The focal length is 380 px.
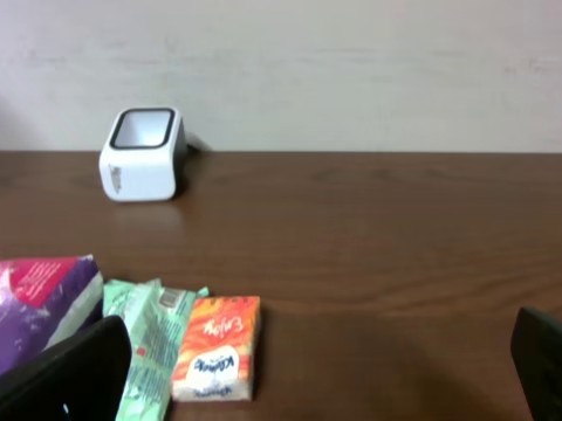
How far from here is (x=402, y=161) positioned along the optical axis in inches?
22.10

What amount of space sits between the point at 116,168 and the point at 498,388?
0.437 metres

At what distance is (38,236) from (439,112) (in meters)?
0.551

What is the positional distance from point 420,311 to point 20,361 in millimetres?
279

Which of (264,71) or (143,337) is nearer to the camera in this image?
(143,337)

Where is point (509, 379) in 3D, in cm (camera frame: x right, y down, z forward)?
(15.8, 11.7, 24.8)

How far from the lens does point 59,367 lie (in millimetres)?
75

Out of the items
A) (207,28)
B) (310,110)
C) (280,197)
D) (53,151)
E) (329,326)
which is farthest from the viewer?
(53,151)

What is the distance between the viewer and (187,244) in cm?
40.7

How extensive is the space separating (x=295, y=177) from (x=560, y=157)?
420 mm

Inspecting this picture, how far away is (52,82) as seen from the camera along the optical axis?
59.1 centimetres

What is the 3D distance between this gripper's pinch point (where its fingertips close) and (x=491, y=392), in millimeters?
216

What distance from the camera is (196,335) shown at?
0.894 feet

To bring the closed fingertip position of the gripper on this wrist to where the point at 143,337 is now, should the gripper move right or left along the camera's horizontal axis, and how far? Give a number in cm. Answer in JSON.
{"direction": "left", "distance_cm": 10.0}

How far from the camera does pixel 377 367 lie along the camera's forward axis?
26.5 cm

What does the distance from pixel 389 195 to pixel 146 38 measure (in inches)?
15.78

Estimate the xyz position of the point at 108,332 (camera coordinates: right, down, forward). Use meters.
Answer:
(-0.039, 0.028, 0.090)

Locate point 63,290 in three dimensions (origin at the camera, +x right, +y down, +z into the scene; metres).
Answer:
(-0.154, 0.057, 0.284)

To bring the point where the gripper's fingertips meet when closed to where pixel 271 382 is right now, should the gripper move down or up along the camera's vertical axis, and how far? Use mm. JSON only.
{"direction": "down", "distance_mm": 84}

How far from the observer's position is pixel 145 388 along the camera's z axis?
243 mm

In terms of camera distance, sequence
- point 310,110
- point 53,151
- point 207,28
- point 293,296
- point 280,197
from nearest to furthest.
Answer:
point 293,296
point 280,197
point 207,28
point 310,110
point 53,151

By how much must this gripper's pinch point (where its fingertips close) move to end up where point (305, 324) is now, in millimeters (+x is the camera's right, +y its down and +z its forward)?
(12, 57, 209)

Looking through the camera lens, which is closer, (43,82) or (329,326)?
(329,326)

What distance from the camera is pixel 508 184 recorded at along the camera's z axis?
488 mm

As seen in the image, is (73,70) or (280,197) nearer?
(280,197)

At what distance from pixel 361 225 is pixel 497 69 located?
0.328 m

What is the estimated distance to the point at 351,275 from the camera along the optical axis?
35.1 cm
